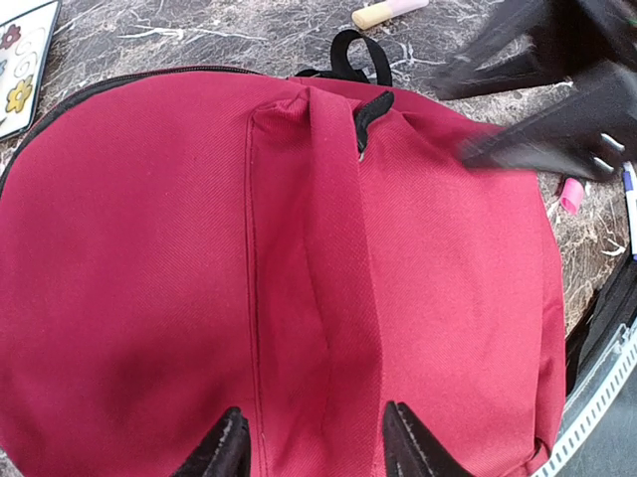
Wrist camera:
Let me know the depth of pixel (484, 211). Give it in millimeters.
about 167 mm

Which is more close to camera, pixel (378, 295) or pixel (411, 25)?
pixel (378, 295)

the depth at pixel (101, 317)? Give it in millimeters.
about 147 mm

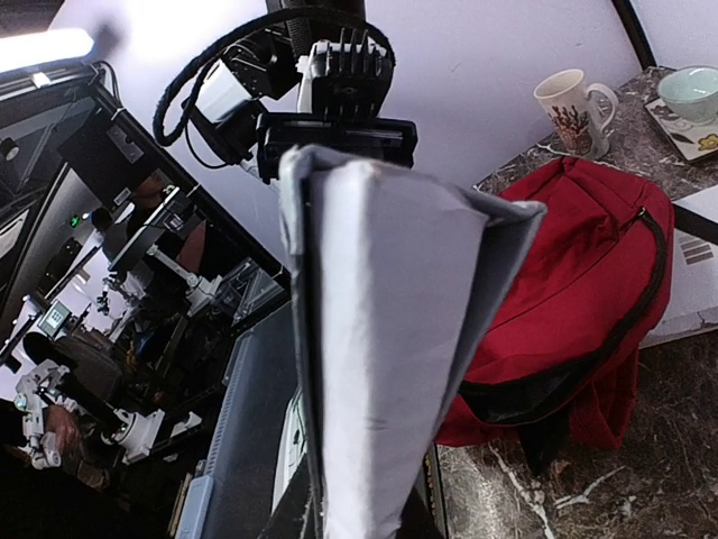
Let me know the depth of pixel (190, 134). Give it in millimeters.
about 748 mm

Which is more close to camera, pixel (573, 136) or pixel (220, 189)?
pixel (573, 136)

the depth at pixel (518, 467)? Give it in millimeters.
about 77 mm

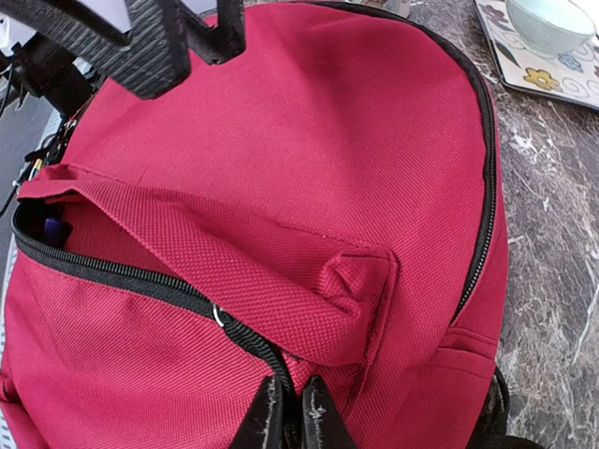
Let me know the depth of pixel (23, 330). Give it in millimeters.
about 135 mm

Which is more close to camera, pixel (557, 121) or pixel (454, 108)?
pixel (454, 108)

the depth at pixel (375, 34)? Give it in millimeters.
about 168 mm

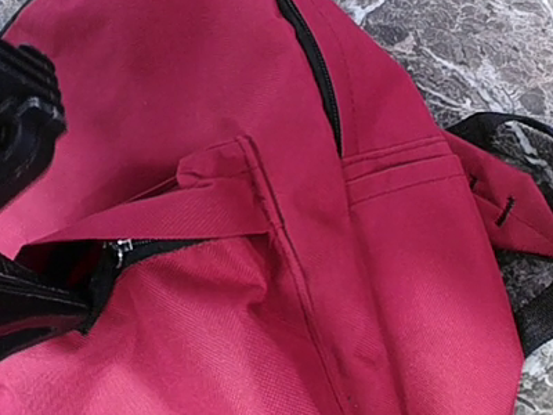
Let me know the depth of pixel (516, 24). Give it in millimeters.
about 251 mm

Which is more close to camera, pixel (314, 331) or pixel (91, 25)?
pixel (314, 331)

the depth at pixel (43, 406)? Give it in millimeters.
about 196 mm

